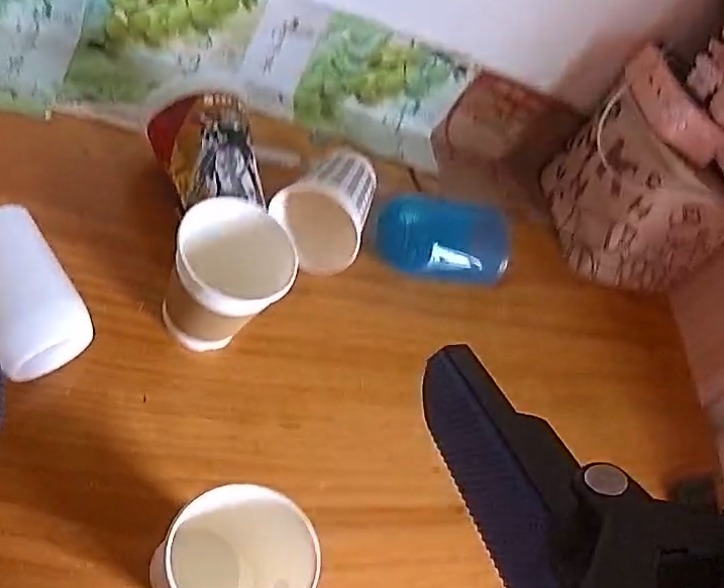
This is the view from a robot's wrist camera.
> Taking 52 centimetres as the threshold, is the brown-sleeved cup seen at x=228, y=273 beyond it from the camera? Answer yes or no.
No
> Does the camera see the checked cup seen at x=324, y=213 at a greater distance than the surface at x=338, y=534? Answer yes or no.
Yes
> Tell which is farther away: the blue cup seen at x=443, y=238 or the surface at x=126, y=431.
blue cup seen at x=443, y=238
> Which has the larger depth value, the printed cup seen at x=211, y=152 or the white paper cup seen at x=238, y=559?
printed cup
